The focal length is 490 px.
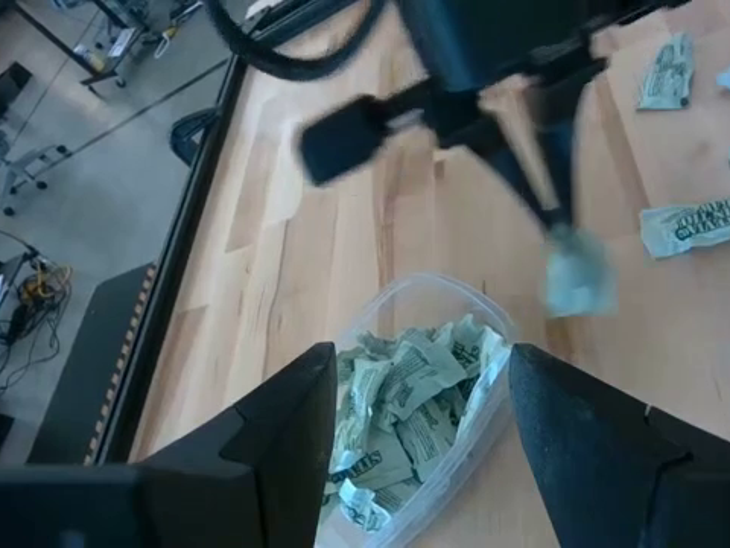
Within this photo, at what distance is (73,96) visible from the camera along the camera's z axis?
416.1cm

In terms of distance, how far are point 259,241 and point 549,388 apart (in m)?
0.39

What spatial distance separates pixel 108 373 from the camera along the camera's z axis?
80.24 inches

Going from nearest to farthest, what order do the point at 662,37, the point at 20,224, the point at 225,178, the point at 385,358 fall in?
the point at 385,358, the point at 662,37, the point at 225,178, the point at 20,224

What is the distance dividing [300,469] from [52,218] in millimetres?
3771

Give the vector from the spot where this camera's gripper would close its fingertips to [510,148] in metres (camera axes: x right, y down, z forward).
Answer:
(0.050, -0.074, 0.103)

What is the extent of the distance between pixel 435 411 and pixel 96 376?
220.0cm

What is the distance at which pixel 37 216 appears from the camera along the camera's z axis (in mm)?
3366

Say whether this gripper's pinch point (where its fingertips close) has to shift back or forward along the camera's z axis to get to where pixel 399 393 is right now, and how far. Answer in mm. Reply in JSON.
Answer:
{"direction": "forward", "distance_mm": 124}

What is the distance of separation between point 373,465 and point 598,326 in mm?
133

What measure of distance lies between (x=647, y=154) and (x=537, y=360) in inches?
9.71

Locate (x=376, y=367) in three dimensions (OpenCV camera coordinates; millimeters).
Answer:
(6, 46, 240)

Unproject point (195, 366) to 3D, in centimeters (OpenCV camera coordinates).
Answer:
(-13.9, 7.6, 40.8)

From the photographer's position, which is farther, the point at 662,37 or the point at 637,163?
the point at 662,37

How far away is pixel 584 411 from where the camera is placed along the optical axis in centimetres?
7.3

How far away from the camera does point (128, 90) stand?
12.209 ft

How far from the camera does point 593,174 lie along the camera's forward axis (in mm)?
297

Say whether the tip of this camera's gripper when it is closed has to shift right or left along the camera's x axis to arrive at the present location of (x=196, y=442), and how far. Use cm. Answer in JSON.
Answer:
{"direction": "left", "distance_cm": 3.5}

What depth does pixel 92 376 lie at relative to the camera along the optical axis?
2095mm

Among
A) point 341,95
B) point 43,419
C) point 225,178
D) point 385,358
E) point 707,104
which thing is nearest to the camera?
point 385,358

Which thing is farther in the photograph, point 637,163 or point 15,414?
point 15,414

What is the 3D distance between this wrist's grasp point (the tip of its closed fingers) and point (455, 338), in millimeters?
152

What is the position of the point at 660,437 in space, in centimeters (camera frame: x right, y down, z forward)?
(3.9, 2.2, 6.3)

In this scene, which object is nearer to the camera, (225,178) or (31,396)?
(225,178)

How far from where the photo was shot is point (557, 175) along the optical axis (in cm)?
21.7

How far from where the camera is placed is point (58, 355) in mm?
2350

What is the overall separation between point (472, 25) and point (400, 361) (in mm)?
152
